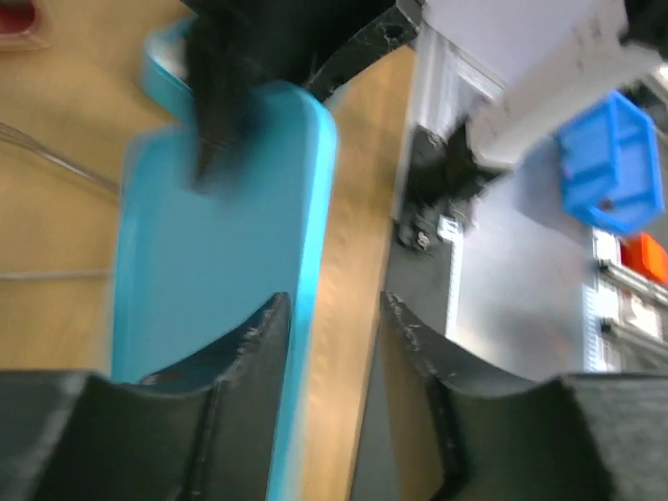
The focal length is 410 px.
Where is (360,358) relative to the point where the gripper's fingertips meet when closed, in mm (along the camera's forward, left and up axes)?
(349, -30, -110)

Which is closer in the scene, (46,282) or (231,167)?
(231,167)

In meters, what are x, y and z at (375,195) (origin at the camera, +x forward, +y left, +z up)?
(0.565, -0.052, 0.080)

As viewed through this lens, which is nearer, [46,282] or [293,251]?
[293,251]

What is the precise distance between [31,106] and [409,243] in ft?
1.466

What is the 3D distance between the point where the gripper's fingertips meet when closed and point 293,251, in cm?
3.6

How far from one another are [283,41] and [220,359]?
0.535 ft

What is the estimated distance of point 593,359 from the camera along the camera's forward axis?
2.409 feet

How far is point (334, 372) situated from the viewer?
47.8 centimetres

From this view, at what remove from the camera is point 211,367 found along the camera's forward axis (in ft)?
0.264

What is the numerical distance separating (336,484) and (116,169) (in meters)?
0.409

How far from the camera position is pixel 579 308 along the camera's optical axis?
0.745m

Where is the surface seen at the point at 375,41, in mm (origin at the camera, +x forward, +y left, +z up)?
(194, -18, 102)

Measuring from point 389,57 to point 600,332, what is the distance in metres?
0.630

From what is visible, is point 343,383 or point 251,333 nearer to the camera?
point 251,333

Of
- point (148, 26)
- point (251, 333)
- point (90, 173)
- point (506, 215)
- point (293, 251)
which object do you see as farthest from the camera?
point (506, 215)

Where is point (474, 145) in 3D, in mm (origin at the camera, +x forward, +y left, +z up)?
(465, -157, 124)

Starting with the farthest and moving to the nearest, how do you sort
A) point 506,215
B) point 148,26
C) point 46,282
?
point 506,215, point 148,26, point 46,282

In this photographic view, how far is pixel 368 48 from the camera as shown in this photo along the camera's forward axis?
0.198m

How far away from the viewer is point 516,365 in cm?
62.9

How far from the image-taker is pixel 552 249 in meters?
0.741

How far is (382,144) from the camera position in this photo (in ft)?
1.944

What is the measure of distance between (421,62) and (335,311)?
1.479 feet

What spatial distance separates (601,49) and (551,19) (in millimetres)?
405

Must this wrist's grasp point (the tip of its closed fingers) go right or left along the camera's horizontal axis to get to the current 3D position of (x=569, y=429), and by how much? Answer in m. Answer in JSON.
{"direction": "right", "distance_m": 0.023}

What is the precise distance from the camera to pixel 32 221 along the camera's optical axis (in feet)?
1.188

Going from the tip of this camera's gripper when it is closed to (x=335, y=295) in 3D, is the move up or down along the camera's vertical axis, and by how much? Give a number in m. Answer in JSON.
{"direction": "down", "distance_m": 0.034}
